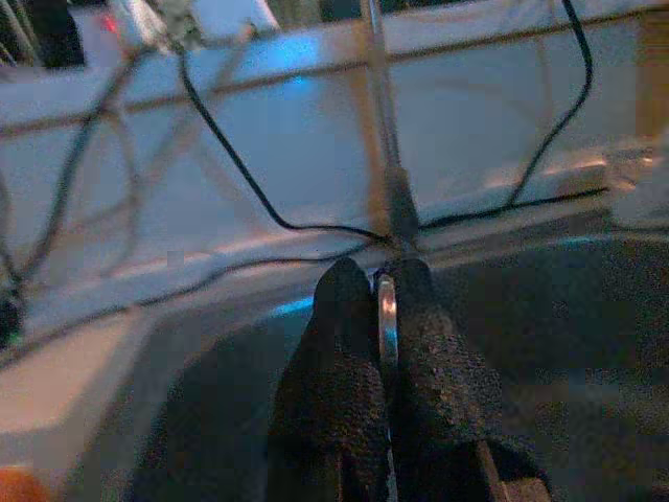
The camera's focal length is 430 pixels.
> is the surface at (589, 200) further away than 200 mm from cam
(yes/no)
yes
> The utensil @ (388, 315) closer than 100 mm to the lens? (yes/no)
yes
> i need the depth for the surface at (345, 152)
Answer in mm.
about 442 mm
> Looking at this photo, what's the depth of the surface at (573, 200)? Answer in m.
about 0.483 m
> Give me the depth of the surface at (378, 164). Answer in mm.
about 453 mm
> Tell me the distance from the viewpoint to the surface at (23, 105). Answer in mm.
about 370 mm
